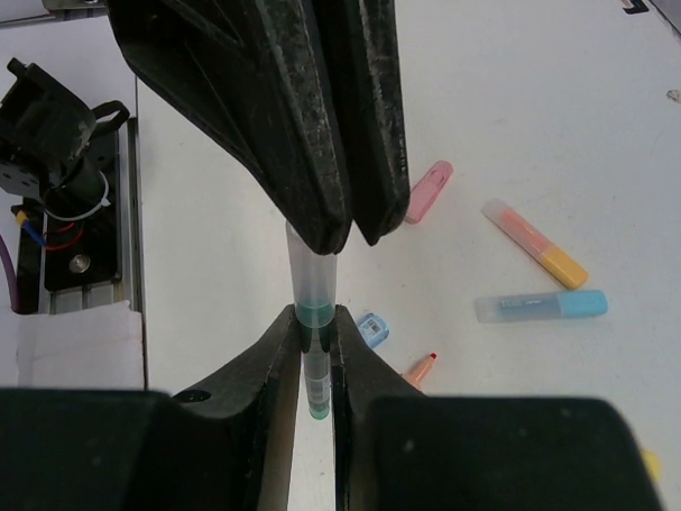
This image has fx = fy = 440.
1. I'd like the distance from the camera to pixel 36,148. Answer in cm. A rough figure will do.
34 centimetres
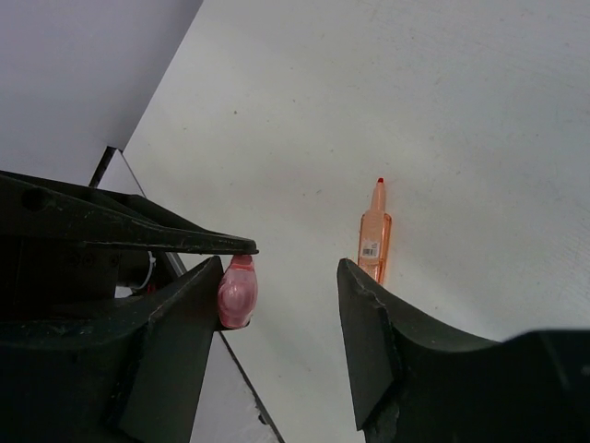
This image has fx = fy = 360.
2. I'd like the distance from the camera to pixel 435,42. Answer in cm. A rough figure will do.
33 centimetres
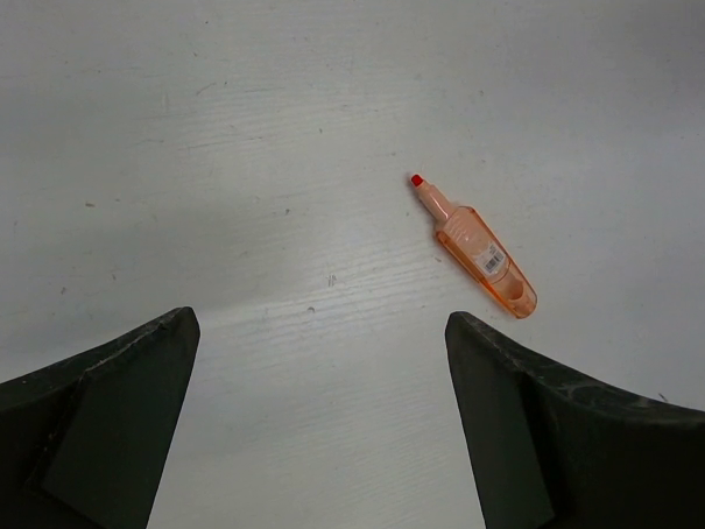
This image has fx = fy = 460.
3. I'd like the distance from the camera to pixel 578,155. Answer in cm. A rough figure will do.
30 centimetres
